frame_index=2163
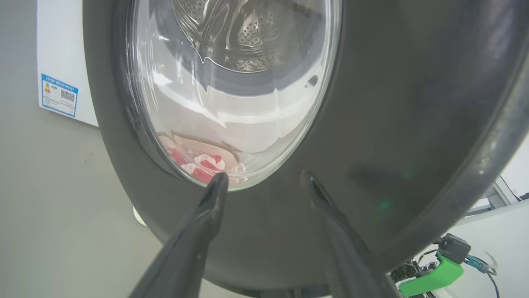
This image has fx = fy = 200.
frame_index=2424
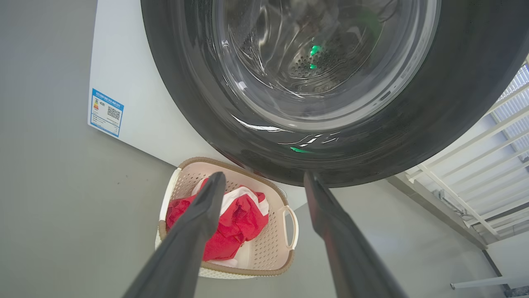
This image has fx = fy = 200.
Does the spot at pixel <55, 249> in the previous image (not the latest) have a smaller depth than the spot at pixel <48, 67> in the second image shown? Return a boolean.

True

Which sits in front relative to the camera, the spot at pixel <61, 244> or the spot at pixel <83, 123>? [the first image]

The spot at pixel <61, 244>.

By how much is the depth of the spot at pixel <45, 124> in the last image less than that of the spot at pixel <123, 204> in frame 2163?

0.130 m.

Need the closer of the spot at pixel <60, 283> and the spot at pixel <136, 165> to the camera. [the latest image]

The spot at pixel <60, 283>.

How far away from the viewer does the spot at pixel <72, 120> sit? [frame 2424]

0.421 m.

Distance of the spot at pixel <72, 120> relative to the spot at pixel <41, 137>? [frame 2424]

0.070 m.

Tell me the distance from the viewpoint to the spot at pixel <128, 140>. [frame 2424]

0.455 m.

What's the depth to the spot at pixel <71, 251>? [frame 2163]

0.391 m.

